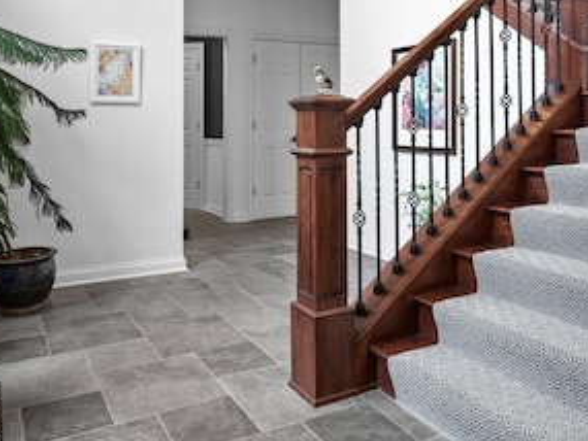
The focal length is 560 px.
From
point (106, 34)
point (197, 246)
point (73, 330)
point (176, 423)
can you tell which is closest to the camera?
point (176, 423)

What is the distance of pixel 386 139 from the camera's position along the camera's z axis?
4675 mm

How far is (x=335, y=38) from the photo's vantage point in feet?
21.9

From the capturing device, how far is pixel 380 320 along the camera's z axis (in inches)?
96.4

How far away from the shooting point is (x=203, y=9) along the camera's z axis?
5681 mm

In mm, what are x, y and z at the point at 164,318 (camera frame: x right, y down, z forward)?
(-747, 541, 3253)

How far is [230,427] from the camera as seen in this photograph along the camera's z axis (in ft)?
6.98

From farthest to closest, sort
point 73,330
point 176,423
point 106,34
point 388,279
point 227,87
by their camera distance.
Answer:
point 227,87 > point 106,34 > point 73,330 > point 388,279 > point 176,423

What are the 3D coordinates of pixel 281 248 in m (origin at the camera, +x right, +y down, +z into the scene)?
(-0.12, 0.22, 5.05)

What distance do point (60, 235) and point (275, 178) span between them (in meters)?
3.12

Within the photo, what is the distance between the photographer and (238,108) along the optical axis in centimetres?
617

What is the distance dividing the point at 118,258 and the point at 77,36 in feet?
5.26

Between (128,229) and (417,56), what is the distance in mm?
2541

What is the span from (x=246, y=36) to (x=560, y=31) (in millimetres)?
3576

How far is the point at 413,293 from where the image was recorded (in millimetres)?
2545

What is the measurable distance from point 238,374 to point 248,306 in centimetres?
94

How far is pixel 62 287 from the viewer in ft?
12.5

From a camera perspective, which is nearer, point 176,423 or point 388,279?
point 176,423

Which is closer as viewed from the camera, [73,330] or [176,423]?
[176,423]

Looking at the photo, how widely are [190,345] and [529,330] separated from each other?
5.14ft

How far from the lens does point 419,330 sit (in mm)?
2546

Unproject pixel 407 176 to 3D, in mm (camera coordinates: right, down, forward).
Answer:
(876, -367, 4441)

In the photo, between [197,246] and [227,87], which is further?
[227,87]
